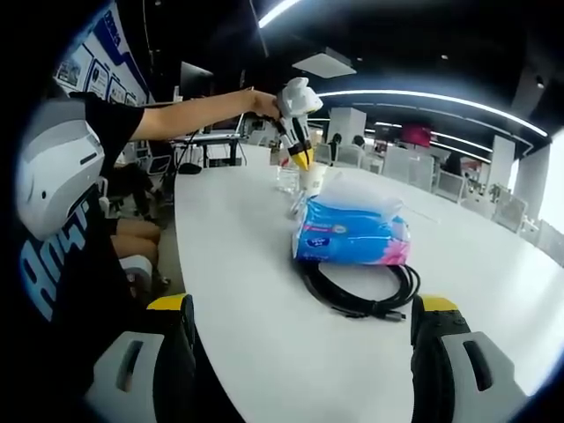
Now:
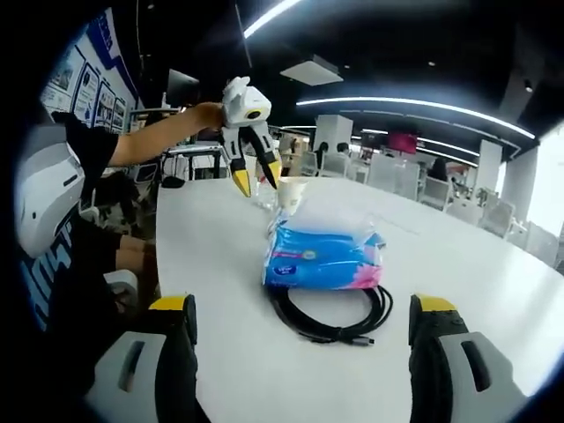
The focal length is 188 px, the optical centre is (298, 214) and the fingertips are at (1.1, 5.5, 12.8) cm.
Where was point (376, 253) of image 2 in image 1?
[404, 229]
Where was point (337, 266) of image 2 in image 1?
[367, 240]
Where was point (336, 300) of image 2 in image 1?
[363, 276]
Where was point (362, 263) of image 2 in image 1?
[392, 238]
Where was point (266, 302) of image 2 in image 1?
[296, 276]
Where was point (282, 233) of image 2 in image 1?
[312, 208]
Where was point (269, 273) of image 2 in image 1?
[301, 245]
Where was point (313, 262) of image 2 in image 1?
[344, 235]
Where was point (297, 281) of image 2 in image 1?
[329, 254]
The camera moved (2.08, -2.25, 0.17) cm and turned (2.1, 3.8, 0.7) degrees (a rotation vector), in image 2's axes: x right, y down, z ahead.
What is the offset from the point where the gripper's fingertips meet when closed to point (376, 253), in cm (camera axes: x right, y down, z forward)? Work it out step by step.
Match in image 1: (404, 229)
Lens distortion: large, but it mostly cancels out here
Corrected for the turn = (404, 229) rotated by (-2.1, -3.8, -0.7) degrees = (389, 234)
Shift in y = 234 - 253 = -19 px
Pixels from centre = 234 - 214 = 20 px
Depth = (focal length * move down - pixels from centre * move ahead) / shift = (188 * (-2.25) - 20 * 0.17) / (-19) = (-423 - 3.4) / (-19) = -426.4 / (-19) = 22.4 cm
Right of the camera ~ 10.1 cm
Down from the camera ~ 4.9 cm
From the fingertips = (right, down, depth) - fingertips = (10.1, 4.9, 22.4) - (1.1, 5.5, 12.8) = (9.0, -0.6, 9.6) cm
Would the fingertips close on that exact spot? no
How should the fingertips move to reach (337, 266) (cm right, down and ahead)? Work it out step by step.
Match in image 1: (367, 240)
Lens distortion: too large to triangulate
Depth by eye ~ 19.7 cm
Right of the camera ~ 4.2 cm
Down from the camera ~ 5.7 cm
From the fingertips = (right, down, depth) - fingertips = (4.2, 5.7, 19.7) - (1.1, 5.5, 12.8) = (3.1, 0.2, 6.9) cm
Would the fingertips close on that exact spot? no
